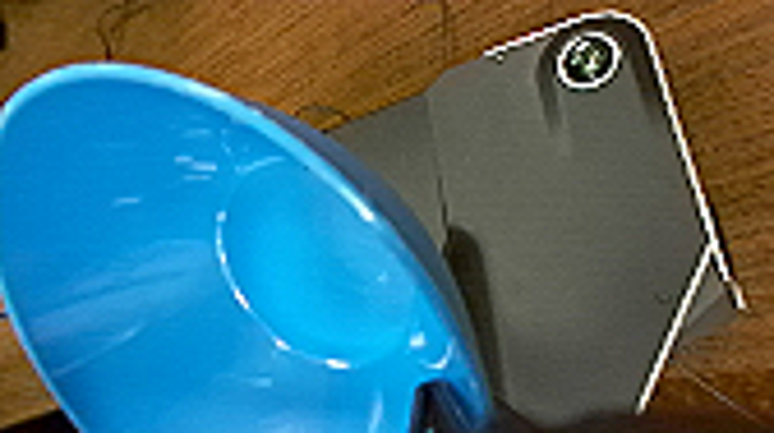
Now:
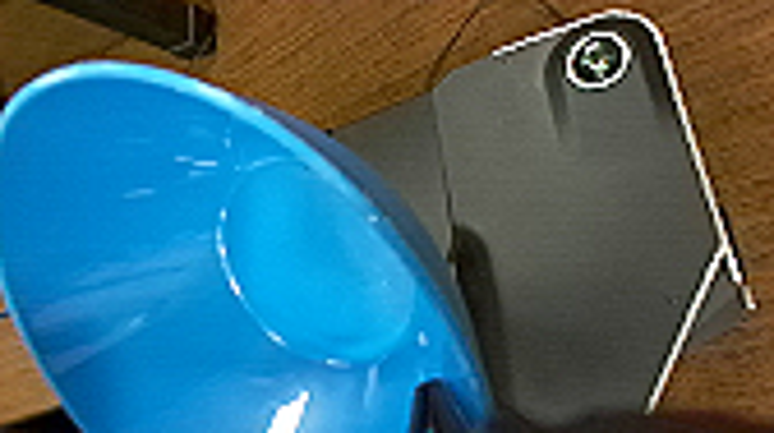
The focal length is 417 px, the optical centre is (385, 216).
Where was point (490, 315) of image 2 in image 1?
[484, 314]
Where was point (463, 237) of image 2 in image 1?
[458, 236]
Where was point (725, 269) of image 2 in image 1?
[715, 265]
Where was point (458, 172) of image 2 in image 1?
[451, 173]
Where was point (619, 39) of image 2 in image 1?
[610, 39]
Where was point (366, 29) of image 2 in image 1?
[362, 31]
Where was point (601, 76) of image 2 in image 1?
[591, 76]
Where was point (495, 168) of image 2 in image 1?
[488, 168]
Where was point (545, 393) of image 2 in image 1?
[539, 392]
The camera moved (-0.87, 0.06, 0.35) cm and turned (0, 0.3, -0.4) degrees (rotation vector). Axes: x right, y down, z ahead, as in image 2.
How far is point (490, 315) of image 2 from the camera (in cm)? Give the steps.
Same point in image 1: (484, 314)
Lens distortion: small
With the camera's turn undone = (484, 314) rotated by (0, -0.3, 0.4) degrees = (481, 315)
Parallax in x = 481 - 490 = -9 px, too small to triangulate
Depth by eye ~ 43.0 cm
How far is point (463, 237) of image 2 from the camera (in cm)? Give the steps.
Same point in image 1: (458, 236)
Lens distortion: small
With the camera's turn undone = (458, 236) rotated by (0, -0.3, 0.4) degrees = (456, 236)
Parallax in x = 456 - 463 = -7 px, too small to triangulate
Depth by eye ~ 45.6 cm
